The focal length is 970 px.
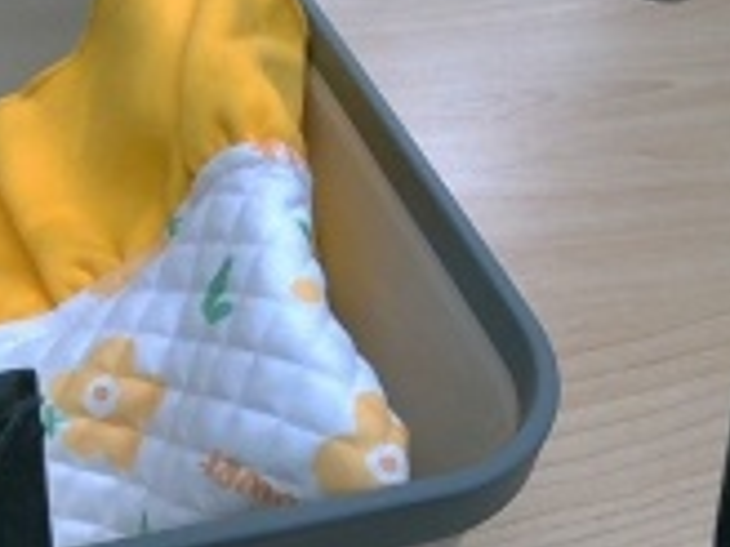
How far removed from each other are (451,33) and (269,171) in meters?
0.296

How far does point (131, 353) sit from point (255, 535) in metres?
0.082

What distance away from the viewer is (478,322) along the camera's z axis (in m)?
0.213

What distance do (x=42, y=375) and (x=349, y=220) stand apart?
9.1cm

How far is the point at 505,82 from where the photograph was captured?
0.466m

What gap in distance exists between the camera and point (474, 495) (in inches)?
6.55

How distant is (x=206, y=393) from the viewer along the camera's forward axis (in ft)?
0.655

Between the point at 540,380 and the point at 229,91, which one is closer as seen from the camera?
the point at 540,380

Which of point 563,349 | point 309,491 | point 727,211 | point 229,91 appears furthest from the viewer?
point 727,211

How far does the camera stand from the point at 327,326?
198 mm

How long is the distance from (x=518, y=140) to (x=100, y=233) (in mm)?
230

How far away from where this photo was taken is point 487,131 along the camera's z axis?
16.86 inches

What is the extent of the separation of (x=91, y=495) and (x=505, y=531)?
11.8 centimetres

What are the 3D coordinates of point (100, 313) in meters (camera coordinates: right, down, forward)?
(-0.064, 0.010, 0.229)

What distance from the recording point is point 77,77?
26.8cm

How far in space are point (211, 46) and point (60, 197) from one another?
59 mm

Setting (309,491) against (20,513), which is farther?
(309,491)

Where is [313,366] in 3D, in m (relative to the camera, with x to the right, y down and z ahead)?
(-0.011, 0.019, 0.192)

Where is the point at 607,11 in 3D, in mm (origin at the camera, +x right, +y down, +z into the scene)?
(129, -139, 548)

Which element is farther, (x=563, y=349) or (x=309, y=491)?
(x=563, y=349)

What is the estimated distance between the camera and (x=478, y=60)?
1.561 feet

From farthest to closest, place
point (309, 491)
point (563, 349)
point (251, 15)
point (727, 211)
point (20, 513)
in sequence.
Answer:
1. point (727, 211)
2. point (563, 349)
3. point (251, 15)
4. point (309, 491)
5. point (20, 513)

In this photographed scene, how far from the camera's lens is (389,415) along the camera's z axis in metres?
0.195
